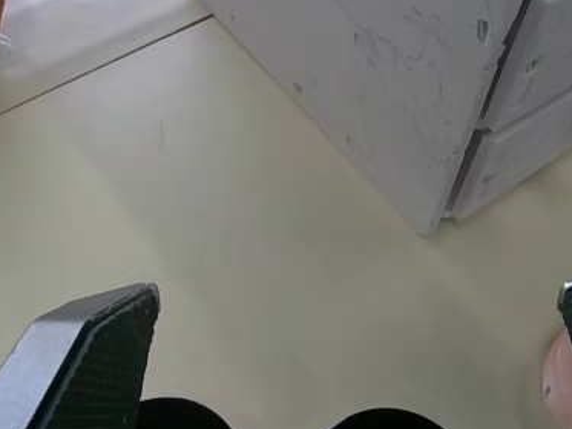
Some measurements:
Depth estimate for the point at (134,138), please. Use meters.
Approx. 0.274 m.

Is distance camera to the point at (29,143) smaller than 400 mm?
Yes.

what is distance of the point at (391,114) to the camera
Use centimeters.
Approx. 21.7 cm.

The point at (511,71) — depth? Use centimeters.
Approx. 16.8 cm.

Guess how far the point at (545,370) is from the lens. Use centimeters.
Approx. 20.5 cm.

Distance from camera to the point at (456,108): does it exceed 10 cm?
Yes.

